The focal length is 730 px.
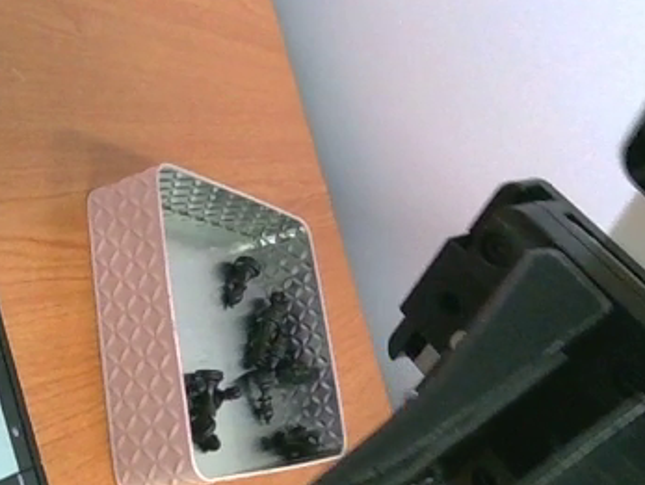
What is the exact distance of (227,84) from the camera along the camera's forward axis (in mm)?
588

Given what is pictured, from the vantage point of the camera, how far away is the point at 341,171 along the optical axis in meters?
0.78

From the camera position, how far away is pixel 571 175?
0.69 metres

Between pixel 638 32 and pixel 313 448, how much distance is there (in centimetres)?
47.2

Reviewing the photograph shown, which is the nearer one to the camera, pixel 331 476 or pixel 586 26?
pixel 331 476

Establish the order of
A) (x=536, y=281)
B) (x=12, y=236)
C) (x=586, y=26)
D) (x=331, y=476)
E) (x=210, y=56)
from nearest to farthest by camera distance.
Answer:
(x=331, y=476) → (x=536, y=281) → (x=12, y=236) → (x=210, y=56) → (x=586, y=26)

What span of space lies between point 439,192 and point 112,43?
1.238 ft

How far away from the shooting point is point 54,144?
1.300 ft

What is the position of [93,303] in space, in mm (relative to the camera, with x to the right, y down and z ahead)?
(-121, 33, 388)

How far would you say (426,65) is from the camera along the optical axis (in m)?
0.74

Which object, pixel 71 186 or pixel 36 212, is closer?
pixel 36 212

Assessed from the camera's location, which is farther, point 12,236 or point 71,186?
point 71,186

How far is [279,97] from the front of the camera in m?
0.67

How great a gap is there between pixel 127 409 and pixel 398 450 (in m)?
0.28

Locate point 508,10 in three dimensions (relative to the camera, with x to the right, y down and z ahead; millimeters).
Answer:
(177, -220, 702)

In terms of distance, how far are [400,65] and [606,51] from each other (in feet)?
0.65

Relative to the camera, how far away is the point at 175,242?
467 millimetres

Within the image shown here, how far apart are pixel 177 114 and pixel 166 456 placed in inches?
9.92

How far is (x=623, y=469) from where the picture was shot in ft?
0.39

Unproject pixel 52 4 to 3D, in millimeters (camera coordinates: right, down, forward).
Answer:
(-154, -136, 428)

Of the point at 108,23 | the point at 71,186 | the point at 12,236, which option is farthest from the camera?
the point at 108,23

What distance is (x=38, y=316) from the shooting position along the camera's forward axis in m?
0.35

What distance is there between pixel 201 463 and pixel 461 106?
1.487 feet
